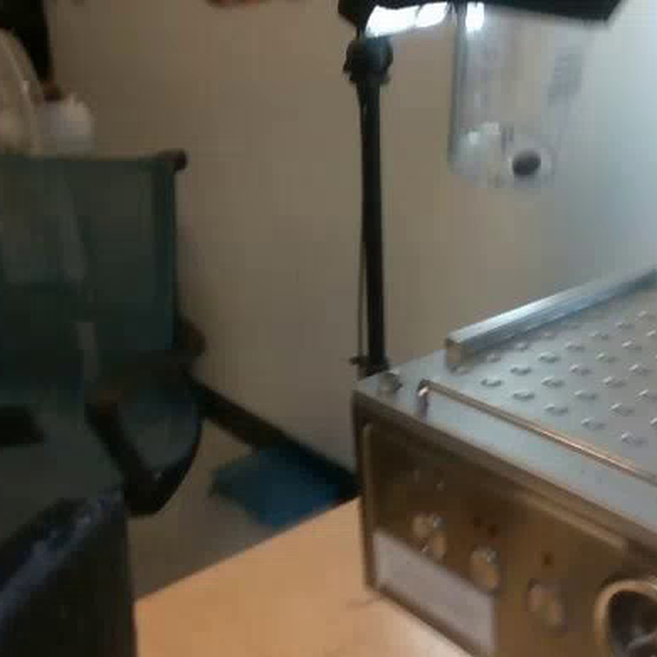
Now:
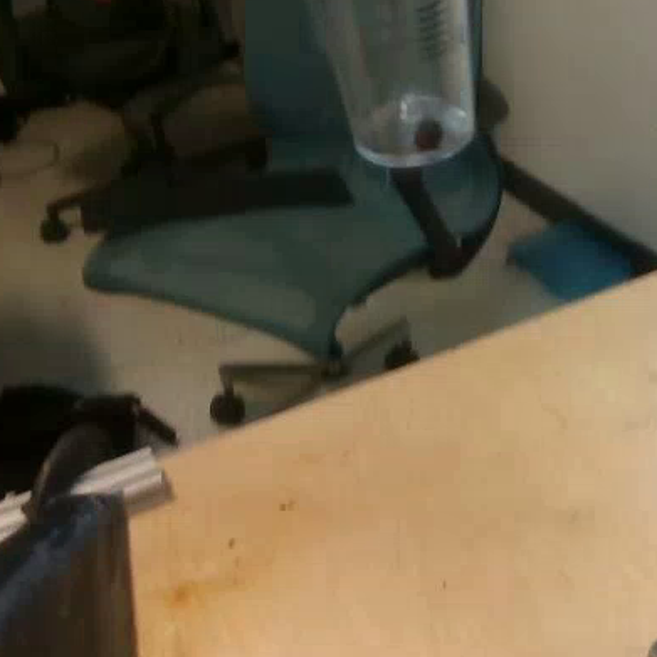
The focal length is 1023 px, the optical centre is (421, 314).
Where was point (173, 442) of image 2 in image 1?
out of view
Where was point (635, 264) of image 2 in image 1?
[340, 488]
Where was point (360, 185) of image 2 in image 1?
[51, 422]
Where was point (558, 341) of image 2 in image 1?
[258, 578]
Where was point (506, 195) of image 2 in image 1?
[208, 424]
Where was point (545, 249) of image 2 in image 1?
[248, 476]
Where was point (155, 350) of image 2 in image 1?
out of view
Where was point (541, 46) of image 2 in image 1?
[238, 280]
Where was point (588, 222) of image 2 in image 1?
[291, 447]
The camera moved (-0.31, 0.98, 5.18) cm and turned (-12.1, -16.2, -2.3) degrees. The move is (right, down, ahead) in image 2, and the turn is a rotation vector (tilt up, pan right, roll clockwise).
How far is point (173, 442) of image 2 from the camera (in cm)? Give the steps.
Same point in image 1: out of view, so can't triangulate
Depth: about 194.6 cm
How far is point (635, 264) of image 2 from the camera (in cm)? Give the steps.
Same point in image 1: (340, 488)
Lens distortion: small
Without the rotation = (340, 488) rotated by (12.1, 16.2, 2.3) degrees = (630, 272)
Parallax in y = 272 - 264 = 8 px, too small to triangulate
Depth: about 228.6 cm
